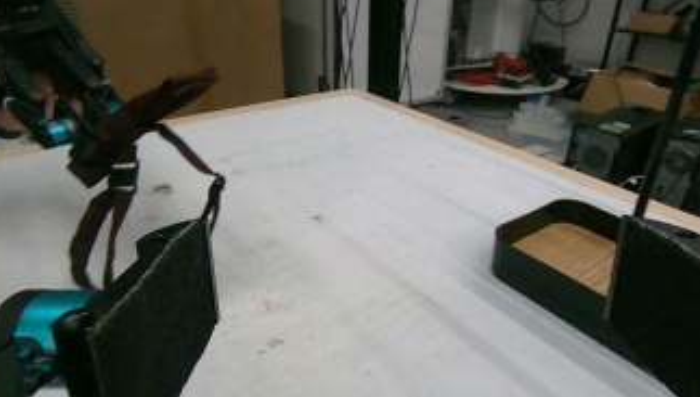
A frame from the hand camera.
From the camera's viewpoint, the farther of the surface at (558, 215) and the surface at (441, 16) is the surface at (441, 16).
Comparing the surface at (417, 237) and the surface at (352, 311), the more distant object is the surface at (417, 237).
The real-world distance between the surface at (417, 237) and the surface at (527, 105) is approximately 2572 mm.
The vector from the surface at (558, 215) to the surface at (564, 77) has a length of 2970 mm.
